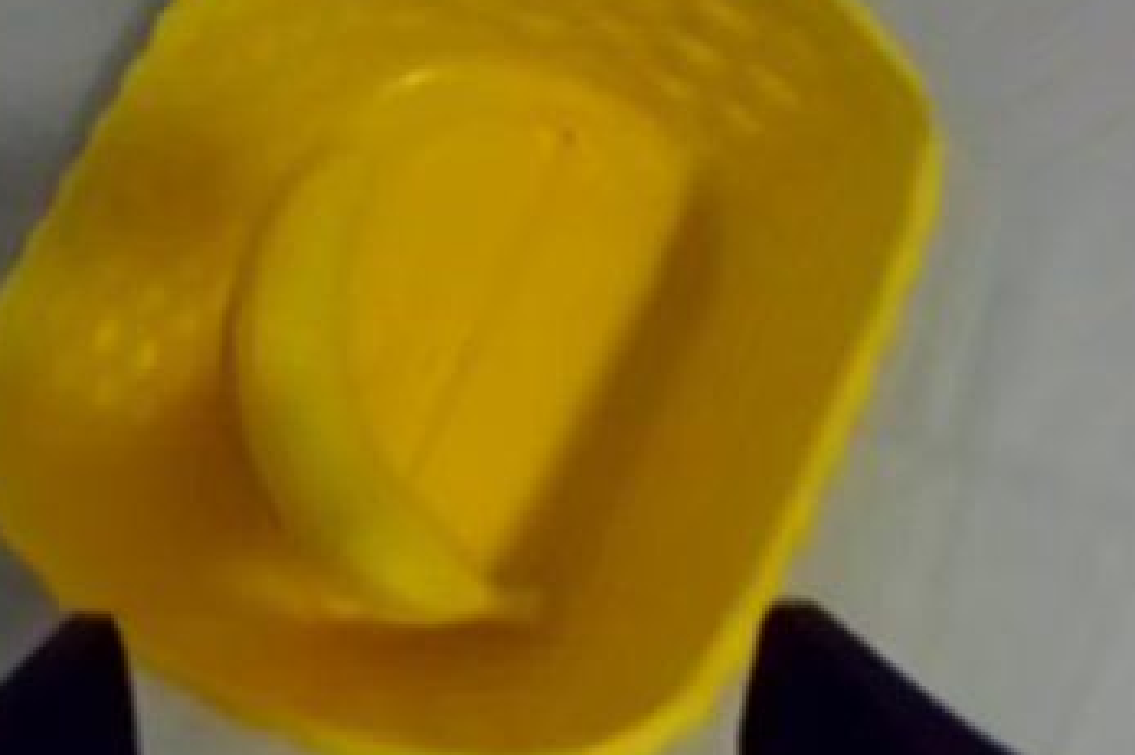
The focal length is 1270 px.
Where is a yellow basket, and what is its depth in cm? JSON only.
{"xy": [436, 328], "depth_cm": 38.9}
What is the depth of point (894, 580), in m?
0.385
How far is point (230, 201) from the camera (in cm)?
36.7
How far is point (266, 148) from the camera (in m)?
0.373
